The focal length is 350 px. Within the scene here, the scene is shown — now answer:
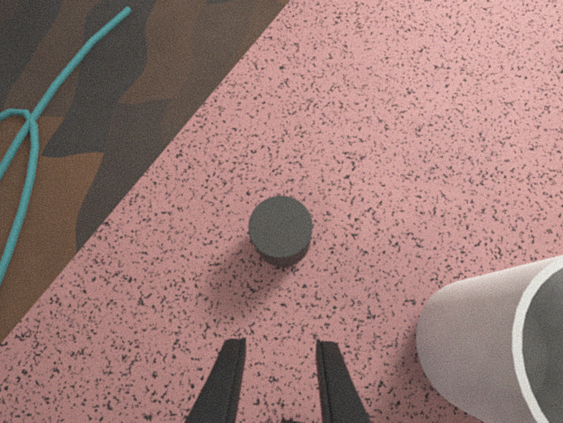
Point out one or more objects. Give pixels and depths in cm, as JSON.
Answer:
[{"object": "cylinder", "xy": [281, 230], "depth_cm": 19.5}]

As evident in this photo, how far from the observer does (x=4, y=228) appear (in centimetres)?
24.0

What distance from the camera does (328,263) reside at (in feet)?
0.730

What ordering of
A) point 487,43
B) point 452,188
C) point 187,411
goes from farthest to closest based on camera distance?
point 487,43 > point 452,188 > point 187,411

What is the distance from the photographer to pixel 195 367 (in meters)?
0.208

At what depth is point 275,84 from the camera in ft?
0.865

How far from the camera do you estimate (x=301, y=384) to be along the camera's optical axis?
0.665ft

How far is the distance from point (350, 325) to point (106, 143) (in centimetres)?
20.9

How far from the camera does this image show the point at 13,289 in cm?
22.7

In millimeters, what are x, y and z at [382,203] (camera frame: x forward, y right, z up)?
(233, 67, 6)

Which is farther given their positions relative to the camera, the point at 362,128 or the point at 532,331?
the point at 362,128

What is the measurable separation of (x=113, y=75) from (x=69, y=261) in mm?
143

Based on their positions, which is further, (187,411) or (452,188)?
(452,188)

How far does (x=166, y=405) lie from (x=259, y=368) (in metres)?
0.056

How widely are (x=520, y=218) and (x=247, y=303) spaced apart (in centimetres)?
18.2

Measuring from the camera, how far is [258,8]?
0.286 m

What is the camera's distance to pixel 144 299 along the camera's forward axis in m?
0.221

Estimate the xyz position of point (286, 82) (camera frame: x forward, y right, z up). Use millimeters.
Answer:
(264, 4, 96)
